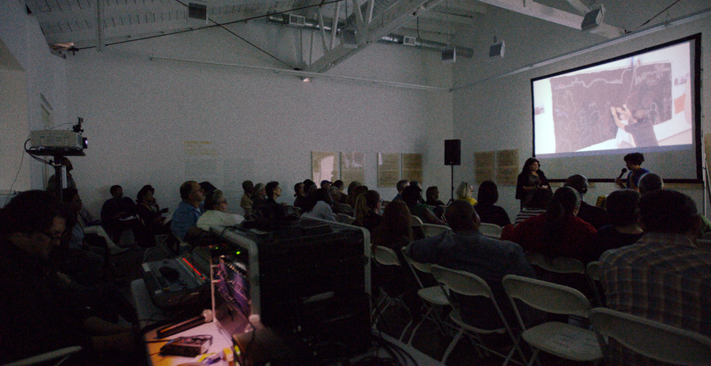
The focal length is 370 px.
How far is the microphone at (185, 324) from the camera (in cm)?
140.6
